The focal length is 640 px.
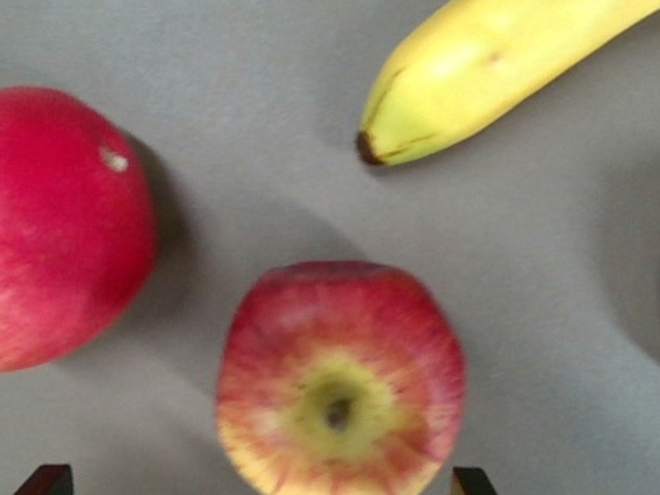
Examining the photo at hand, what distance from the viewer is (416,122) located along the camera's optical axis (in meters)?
0.183

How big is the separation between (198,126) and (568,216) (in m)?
0.126

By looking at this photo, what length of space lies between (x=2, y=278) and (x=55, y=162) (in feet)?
0.100

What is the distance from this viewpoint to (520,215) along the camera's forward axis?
0.706 ft

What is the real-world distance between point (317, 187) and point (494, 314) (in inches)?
2.88

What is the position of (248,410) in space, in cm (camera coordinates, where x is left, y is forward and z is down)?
(2.0, 15.5, 4.0)

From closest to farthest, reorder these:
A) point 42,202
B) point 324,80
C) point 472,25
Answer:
point 42,202 → point 472,25 → point 324,80

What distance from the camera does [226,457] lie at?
0.726ft

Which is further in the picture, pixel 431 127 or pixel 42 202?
pixel 431 127

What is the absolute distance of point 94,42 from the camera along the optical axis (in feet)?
0.689

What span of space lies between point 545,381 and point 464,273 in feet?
0.153

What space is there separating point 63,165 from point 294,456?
0.297ft

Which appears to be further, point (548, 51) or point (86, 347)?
point (86, 347)

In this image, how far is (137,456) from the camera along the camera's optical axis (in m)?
0.221

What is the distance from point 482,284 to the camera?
0.217 meters

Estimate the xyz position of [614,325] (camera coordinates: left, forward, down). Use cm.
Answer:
(-9.5, 21.7, 2.6)

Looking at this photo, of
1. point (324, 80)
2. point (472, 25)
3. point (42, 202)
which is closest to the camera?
point (42, 202)

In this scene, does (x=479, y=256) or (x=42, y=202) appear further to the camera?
(x=479, y=256)

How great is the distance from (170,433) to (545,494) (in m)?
0.132

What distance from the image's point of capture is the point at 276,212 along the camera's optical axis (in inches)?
8.46

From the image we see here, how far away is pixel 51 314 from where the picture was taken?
6.12 inches

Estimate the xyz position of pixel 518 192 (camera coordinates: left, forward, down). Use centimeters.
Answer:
(-6.2, 21.5, -1.8)

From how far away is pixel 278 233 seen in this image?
8.48 inches
